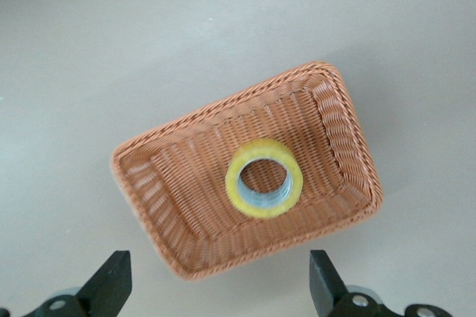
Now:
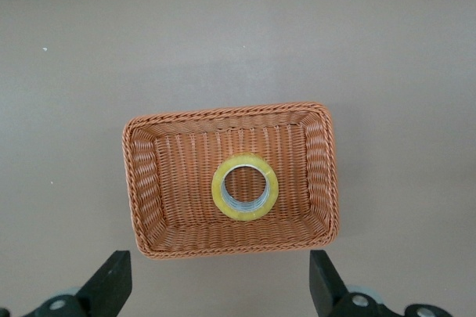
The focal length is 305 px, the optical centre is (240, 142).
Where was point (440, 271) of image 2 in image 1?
out of view
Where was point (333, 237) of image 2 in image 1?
[379, 205]
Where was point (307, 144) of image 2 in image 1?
[319, 109]
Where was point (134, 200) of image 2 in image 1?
[152, 230]
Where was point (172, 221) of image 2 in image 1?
[201, 234]
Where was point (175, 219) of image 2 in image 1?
[203, 230]
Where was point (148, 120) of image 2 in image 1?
[133, 144]
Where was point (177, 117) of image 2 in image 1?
[162, 130]
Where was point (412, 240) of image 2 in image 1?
[470, 176]
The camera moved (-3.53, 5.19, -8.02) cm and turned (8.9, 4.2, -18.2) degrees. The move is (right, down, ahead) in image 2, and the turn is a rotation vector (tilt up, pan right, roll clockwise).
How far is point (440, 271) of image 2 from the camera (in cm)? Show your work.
Match in image 1: out of view, so can't triangulate
Depth ~ 57.6 cm
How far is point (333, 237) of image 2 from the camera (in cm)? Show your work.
Match in image 1: (379, 205)
Lens distortion: small
Corrected for the turn = (379, 205) rotated by (-8.9, -4.2, 18.2) degrees = (325, 292)
Disparity in y = 292 - 237 = 55 px
Pixels from centre = 292 - 142 = 150 px
Depth = (focal length * move down - pixels from centre * move ahead) / disparity = (305 * 5.19 - 150 * (-8.02)) / 55 = (1582.95 - (-1203)) / 55 = 2785.95 / 55 = 50.7 cm
